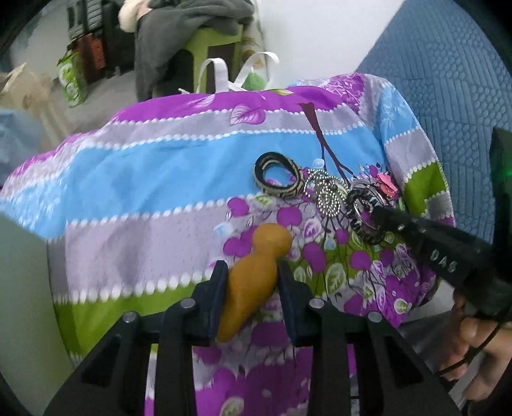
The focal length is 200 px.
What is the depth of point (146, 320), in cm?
6.5
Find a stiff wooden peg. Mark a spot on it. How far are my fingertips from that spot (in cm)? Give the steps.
Where the fingertips would meet: at (251, 266), depth: about 13.1 cm
Stiff wooden peg: at (253, 272), depth: about 10.5 cm
Forward = object depth - fingertip depth = 10.5 - 13.1 = -2.6 cm
Right of the fingertips: about 0.1 cm
Down from the fingertips: about -0.3 cm
Straight-line distance = sqrt(forward^2 + right^2 + down^2) = sqrt((-2.6)^2 + 0.1^2 + (-0.3)^2) = 2.6 cm
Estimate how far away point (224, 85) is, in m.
0.31
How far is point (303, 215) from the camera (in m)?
0.17
